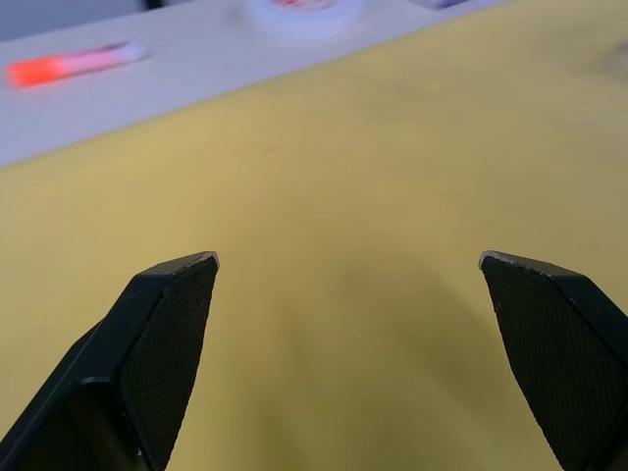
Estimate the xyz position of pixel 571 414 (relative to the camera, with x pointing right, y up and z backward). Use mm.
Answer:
(46, -32, -67)

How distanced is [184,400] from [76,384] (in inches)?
1.10

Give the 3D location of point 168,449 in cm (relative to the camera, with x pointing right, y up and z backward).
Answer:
(-2.7, -4.0, -7.0)

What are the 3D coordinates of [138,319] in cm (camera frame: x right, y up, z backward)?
(-2.9, -1.4, -6.3)

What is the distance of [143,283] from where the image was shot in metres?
0.072

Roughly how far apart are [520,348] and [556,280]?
1.9 cm

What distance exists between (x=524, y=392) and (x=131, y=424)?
7.7 centimetres

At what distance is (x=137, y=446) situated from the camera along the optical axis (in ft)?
0.199

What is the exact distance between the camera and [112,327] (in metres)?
0.062

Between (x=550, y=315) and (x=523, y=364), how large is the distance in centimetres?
1.6

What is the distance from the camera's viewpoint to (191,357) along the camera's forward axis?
8.2 centimetres

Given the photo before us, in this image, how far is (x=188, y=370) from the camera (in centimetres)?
8.1

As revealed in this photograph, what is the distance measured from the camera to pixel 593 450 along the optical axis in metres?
0.062

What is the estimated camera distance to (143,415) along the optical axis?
62 mm

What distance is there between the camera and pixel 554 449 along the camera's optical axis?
0.071 m

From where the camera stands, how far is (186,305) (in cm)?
8.1
